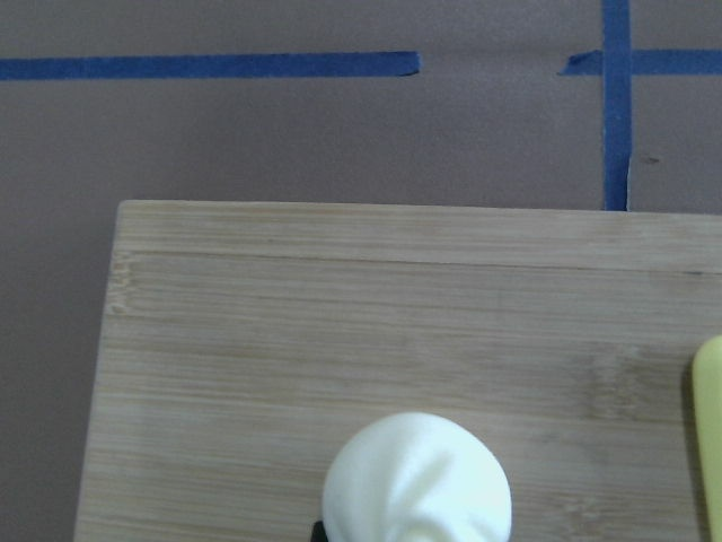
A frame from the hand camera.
Need depth of the spot at (243, 95) from the camera. 20.5 cm
What's the camera's distance to the spot at (184, 402)? 17.5 cm
From where this photo was taken, how far away is the spot at (625, 426)? 15.7 cm
More than 40 cm between the camera and the spot at (143, 364)? no
Estimate the camera's range to the spot at (644, 514). 15.3 cm
Quick one: the spot at (385, 433) nearer the lens than the spot at (221, 33)? yes
Q: distance between the spot at (625, 426) and the spot at (143, 364)? 15.6 cm
